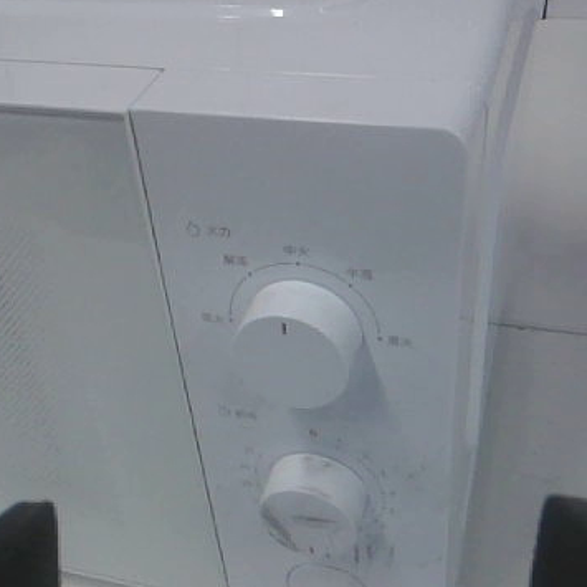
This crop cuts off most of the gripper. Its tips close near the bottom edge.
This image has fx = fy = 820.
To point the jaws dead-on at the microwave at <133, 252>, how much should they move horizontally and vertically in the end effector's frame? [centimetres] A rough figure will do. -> left by 5, then up by 1
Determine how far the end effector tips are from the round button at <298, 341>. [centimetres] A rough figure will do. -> 12
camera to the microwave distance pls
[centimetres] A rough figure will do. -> 26
